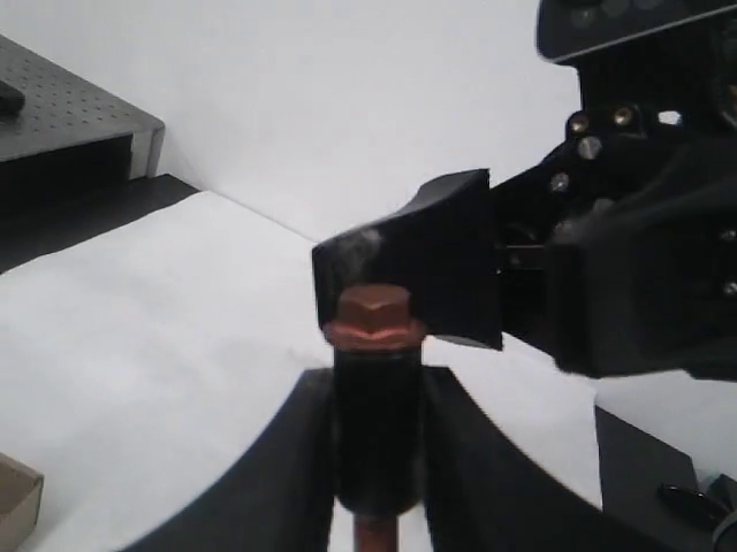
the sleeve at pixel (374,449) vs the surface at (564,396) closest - The sleeve at pixel (374,449)
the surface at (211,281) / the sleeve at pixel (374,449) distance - 516 mm
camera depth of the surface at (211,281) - 594 mm
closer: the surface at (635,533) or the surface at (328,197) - The surface at (635,533)
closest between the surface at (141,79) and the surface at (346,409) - The surface at (346,409)
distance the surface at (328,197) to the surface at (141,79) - 274 mm
